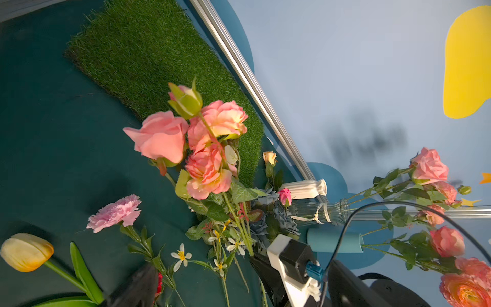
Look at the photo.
Q1. Someone directly in front of the camera, looking back at it, wants to face the frilly pale pink carnation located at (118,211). Should they turn left or right?
A: left
B: right
A1. B

Q2. Fill the blank with right or left so the sentence is incorrect for the camera view: 'The gripper is not to the ___ of the frilly pale pink carnation.'
A: left
B: right
A2. B

